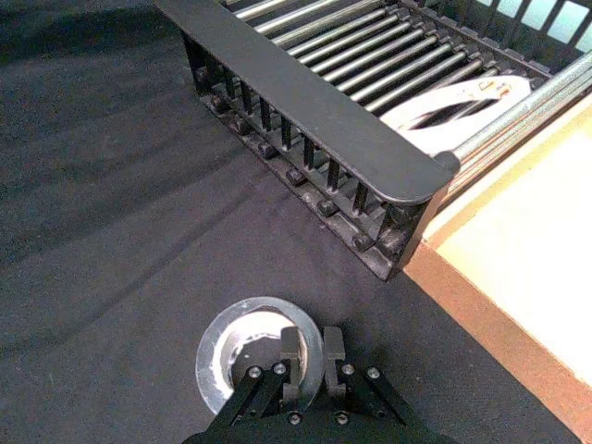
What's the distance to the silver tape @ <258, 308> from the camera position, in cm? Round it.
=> 18 cm
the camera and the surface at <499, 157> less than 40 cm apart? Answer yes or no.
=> Yes
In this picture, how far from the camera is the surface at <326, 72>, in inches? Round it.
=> 12 in
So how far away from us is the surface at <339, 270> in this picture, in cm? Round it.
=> 22 cm
